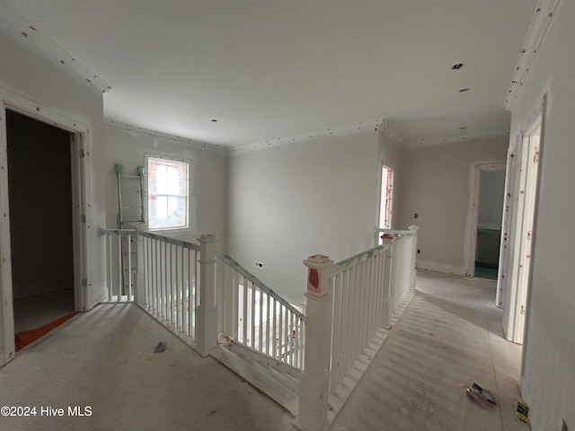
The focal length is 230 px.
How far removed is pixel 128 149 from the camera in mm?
4023

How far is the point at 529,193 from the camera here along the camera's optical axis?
2.18 meters

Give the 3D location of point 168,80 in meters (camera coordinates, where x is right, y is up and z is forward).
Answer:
(-1.28, 1.45, 2.45)

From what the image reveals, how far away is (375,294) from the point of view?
2.13m

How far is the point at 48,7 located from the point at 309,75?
6.56 feet

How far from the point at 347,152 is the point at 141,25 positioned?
3038mm

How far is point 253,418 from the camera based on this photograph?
1318 millimetres

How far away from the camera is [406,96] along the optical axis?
8.84ft

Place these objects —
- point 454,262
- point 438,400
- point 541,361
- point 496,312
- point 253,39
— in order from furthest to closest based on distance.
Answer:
point 454,262 → point 496,312 → point 253,39 → point 438,400 → point 541,361

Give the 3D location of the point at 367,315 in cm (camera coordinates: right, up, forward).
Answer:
(70, -88, 199)

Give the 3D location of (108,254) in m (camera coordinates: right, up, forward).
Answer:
(-2.48, -0.54, 3.16)

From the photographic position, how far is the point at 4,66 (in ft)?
5.44

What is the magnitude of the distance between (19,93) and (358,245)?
13.4 ft

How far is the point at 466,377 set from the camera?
170cm

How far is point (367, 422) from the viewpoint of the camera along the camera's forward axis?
1.33 m

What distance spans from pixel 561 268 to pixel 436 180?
3.92m

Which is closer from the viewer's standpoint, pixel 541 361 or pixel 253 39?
pixel 541 361

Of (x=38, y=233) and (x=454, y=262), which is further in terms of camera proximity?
(x=454, y=262)

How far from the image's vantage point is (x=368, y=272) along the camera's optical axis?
77.0 inches

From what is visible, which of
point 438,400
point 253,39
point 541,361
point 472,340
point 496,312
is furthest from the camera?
point 496,312

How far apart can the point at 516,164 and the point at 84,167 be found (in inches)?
181

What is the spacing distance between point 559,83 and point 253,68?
7.08 ft
